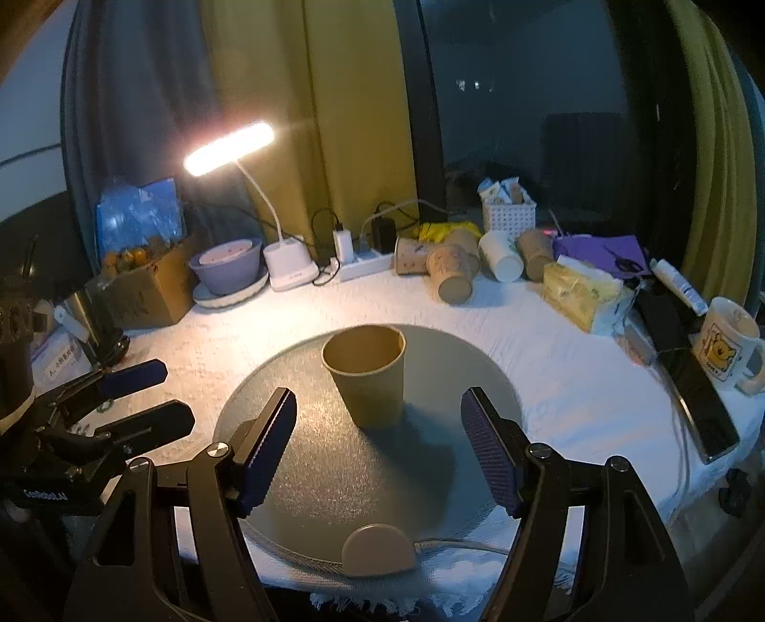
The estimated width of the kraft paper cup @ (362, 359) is 5.6 centimeters.
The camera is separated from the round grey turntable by 21.1 centimeters.
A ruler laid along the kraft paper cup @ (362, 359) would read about 9.5 centimeters.
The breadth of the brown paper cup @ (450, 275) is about 6.1 centimeters.
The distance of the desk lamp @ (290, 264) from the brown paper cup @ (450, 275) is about 33.9 centimeters.
